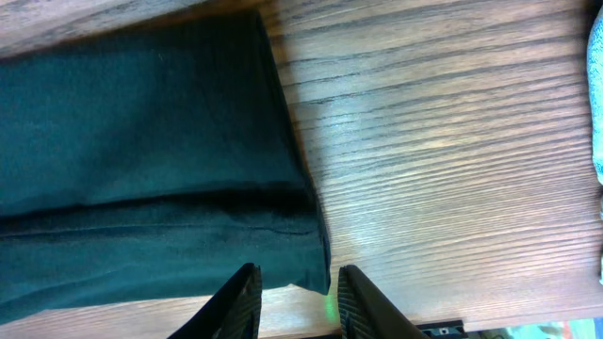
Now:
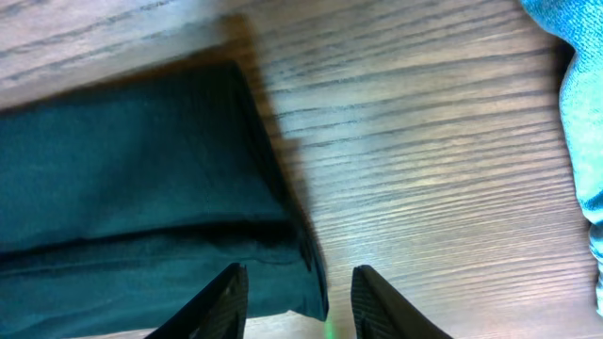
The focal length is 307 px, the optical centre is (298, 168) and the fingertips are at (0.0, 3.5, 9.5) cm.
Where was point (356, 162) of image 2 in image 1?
[359, 121]
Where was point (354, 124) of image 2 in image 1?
[357, 77]
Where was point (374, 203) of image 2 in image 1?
[377, 168]
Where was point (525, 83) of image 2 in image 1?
[549, 27]
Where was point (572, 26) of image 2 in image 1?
out of view
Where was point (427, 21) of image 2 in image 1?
out of view
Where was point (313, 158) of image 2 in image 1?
[312, 117]
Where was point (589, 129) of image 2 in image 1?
out of view
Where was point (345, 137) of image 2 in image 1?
[347, 93]
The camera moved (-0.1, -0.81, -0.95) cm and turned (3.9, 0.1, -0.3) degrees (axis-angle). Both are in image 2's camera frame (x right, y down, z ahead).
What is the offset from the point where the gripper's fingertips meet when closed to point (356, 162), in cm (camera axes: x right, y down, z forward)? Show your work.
Match in image 1: (359, 121)
Lens distortion: small
With the camera's turn undone = (359, 121) rotated by (-3.9, -0.1, 0.3) degrees = (358, 143)
Disparity in y = 143 - 162 = -19 px
Pixels from centre = 143 - 168 = -25 px
Depth = (focal length × move down - pixels from centre × move ahead) / disparity = (307 × (-0.81) - (-25) × (-0.95)) / (-19) = (-248.67 - 23.75) / (-19) = -272.42 / (-19) = 14.3 cm
Right of the camera = (x - centre x) × depth / focal length = (356 - 298) × 14.3 / 307 = 2.7 cm
Down from the camera = (y - centre y) × depth / focal length = (162 - 168) × 14.3 / 307 = -0.3 cm
From the fingertips = (right, down, depth) - fingertips = (2.7, -0.3, 14.3) - (0.0, 3.5, 9.5) = (2.7, -3.8, 4.8) cm
If I closed now, would that point be between the fingertips? no
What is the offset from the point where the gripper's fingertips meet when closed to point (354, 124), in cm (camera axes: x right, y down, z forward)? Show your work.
Match in image 1: (357, 77)
Lens distortion: small
With the camera's turn undone = (357, 77) rotated by (-3.9, -0.1, 0.3) degrees = (356, 100)
Disparity in y = 100 - 124 = -24 px
Pixels from centre = 100 - 168 = -68 px
Depth = (focal length × move down - pixels from centre × move ahead) / disparity = (307 × (-0.81) - (-68) × (-0.95)) / (-24) = (-248.67 - 64.6) / (-24) = -313.27 / (-24) = 13.1 cm
Right of the camera = (x - centre x) × depth / focal length = (354 - 298) × 13.1 / 307 = 2.4 cm
Down from the camera = (y - centre y) × depth / focal length = (124 - 168) × 13.1 / 307 = -1.9 cm
From the fingertips = (right, down, depth) - fingertips = (2.4, -1.9, 13.1) - (0.0, 3.5, 9.5) = (2.4, -5.4, 3.6) cm
If I closed now, would that point be between the fingertips? no
